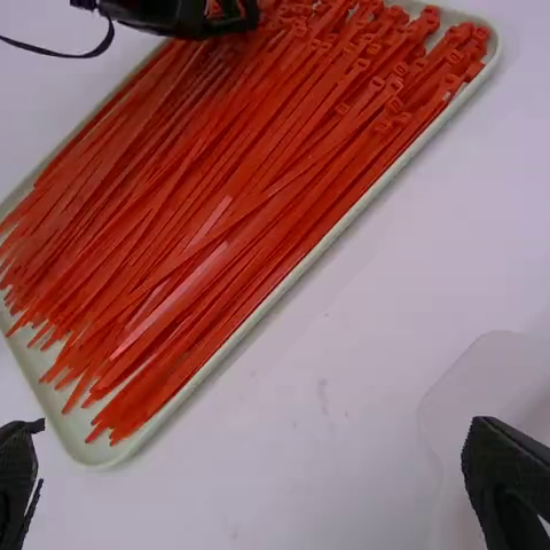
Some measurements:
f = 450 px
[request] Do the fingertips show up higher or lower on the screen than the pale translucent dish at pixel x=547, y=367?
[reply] Lower.
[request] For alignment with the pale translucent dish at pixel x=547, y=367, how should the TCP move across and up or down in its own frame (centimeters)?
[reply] Right by 11.2 cm, down by 3.1 cm.
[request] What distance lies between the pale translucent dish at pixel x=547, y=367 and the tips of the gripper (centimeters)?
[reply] Approx. 13.4 cm.
